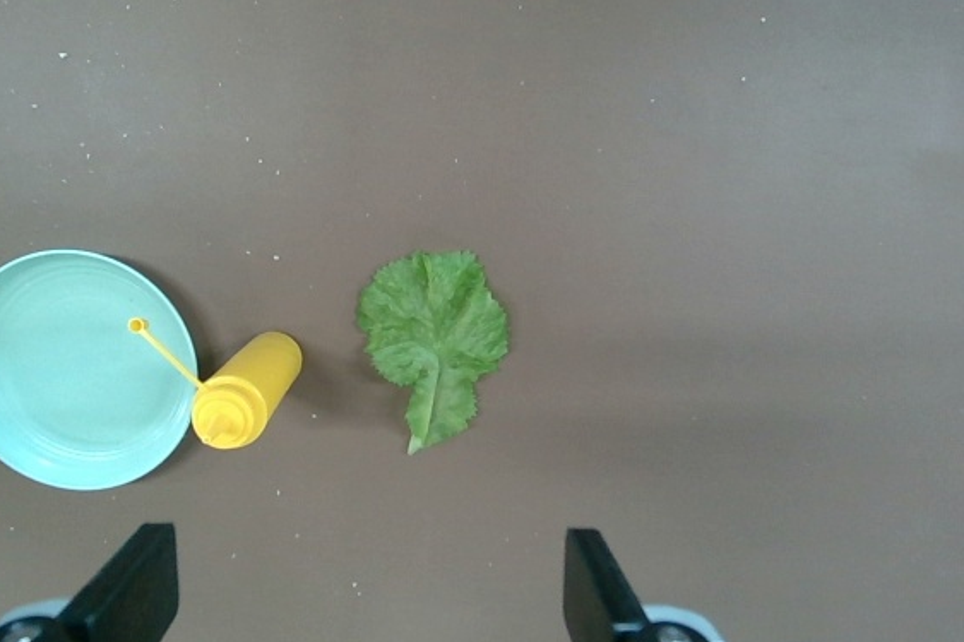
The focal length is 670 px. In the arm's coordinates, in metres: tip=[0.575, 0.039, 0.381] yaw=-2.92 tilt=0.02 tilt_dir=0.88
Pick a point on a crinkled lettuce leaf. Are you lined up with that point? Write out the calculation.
Crinkled lettuce leaf: pixel (432, 332)
Spot straight below the gripper: (408, 318)
Gap right in the picture: about 0.019 m
Gap up in the picture: about -0.011 m
Picture right, in the arm's axes = (cos(yaw), sin(yaw)) = (cos(-2.92), sin(-2.92)) = (-0.976, -0.220)
Picture up, in the arm's axes = (-sin(yaw), cos(yaw)) = (0.220, -0.976)
Move = gap right * picture right + gap up * picture up = 0.019 * (-0.976, -0.220) + (-0.011) * (0.220, -0.976) = (-0.021, 0.007) m
Goal = tip + move = (0.575, 0.039) + (-0.021, 0.007) = (0.554, 0.046) m
Length of the move = sqrt((-0.021)^2 + 0.007^2) = 0.022 m
Lined up (within 0.02 m)? 0.022 >= 0.02, so no
